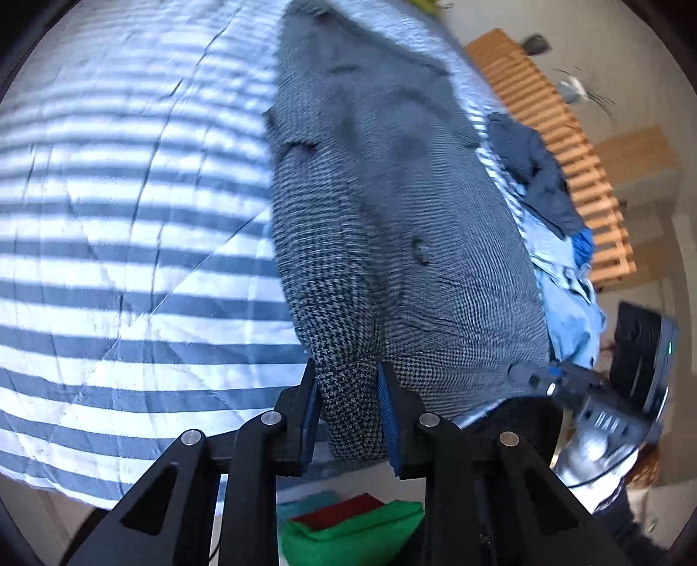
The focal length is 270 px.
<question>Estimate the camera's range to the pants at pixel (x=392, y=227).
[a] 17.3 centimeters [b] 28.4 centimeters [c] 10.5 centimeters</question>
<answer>a</answer>
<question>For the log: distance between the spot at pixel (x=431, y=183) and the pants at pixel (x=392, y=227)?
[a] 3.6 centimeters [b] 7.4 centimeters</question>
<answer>b</answer>
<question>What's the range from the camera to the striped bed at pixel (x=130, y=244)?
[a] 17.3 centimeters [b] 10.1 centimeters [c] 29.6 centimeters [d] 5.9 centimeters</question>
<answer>b</answer>
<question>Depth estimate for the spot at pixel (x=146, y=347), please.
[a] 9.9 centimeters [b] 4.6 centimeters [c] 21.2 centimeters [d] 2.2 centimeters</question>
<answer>a</answer>
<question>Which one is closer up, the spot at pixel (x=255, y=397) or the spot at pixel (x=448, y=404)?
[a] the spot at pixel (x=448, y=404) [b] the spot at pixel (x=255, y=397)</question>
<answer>b</answer>
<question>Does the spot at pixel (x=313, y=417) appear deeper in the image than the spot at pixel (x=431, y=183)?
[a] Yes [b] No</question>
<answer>b</answer>
